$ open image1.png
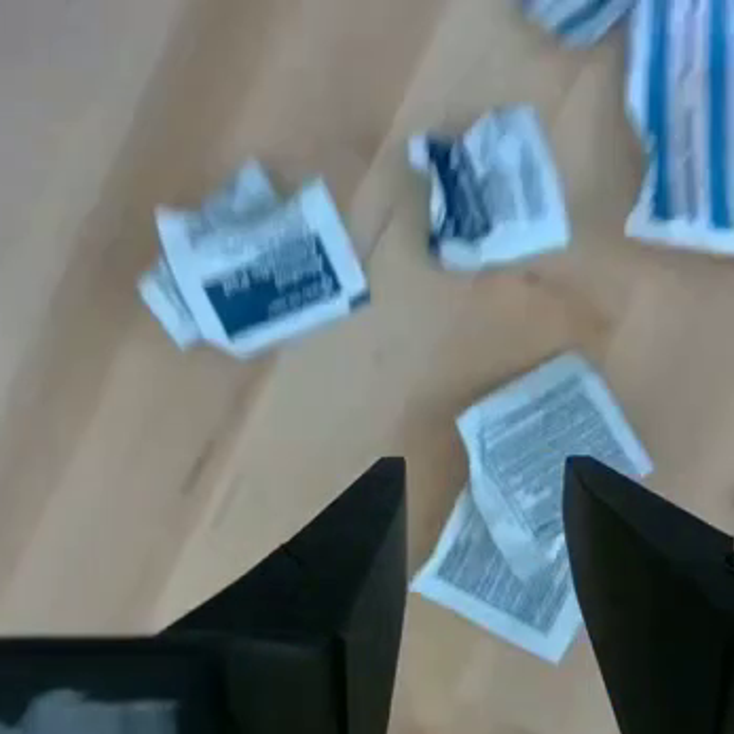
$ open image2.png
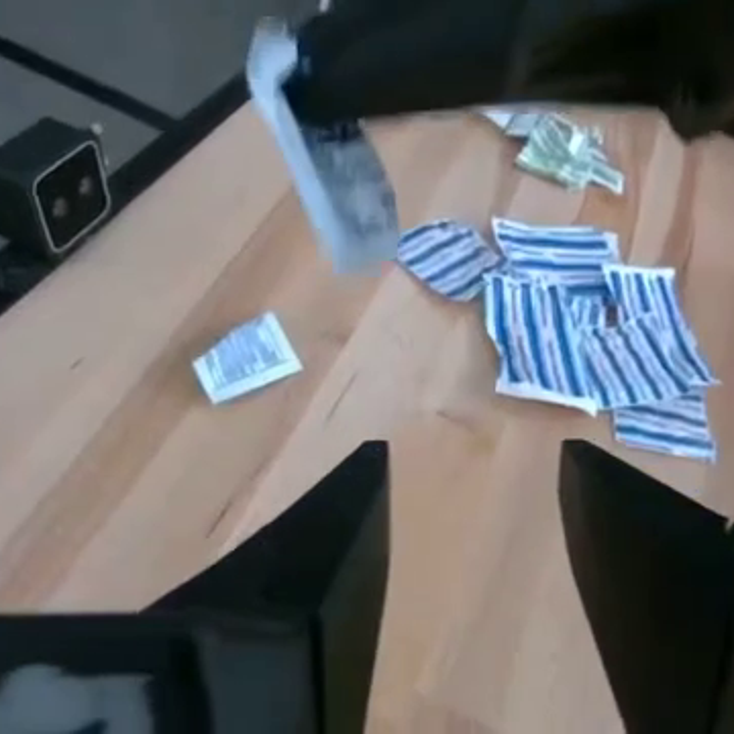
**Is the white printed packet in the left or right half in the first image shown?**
right

